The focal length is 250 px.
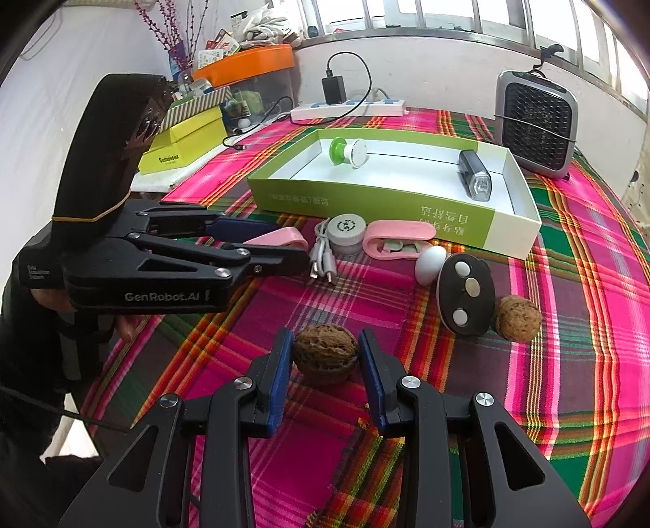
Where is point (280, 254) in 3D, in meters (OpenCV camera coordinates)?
(-0.026, -0.010, 0.147)

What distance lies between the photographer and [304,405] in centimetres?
11.0

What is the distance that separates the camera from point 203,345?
144mm

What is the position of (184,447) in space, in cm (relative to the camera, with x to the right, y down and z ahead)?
(-4.3, 5.5, 5.5)

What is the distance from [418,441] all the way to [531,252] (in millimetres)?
174

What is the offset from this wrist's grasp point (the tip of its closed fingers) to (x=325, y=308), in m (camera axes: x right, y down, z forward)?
(0.000, -0.015, 0.019)

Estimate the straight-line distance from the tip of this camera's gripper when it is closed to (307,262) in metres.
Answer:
0.05

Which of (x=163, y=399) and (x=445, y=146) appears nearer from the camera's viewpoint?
(x=163, y=399)

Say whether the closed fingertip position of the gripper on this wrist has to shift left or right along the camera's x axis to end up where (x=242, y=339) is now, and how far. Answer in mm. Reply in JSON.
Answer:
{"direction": "left", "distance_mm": 50}

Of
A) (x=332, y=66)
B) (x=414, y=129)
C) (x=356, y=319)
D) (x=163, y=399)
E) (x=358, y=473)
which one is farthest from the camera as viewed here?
(x=332, y=66)

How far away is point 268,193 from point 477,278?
0.575ft

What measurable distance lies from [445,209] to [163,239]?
166mm

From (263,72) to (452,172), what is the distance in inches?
20.56

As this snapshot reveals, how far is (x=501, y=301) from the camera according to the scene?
10.9 centimetres

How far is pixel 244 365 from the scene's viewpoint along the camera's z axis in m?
0.13

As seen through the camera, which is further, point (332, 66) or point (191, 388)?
point (332, 66)

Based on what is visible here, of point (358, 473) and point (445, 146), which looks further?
point (445, 146)

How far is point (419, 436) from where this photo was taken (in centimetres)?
5.4

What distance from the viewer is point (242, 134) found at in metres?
0.50

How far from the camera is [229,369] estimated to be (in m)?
0.13

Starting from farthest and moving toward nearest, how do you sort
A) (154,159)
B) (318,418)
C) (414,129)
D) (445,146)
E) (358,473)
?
(154,159) → (414,129) → (445,146) → (318,418) → (358,473)

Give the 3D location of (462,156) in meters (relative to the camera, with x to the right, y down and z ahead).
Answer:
(0.143, -0.119, 0.207)

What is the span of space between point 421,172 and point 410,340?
0.617 ft

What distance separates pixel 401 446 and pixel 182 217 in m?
0.19

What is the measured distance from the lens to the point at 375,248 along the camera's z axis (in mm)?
163

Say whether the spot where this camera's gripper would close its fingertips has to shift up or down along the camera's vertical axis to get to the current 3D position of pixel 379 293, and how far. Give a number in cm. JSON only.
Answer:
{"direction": "up", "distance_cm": 2.4}

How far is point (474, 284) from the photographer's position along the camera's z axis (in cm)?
11.0
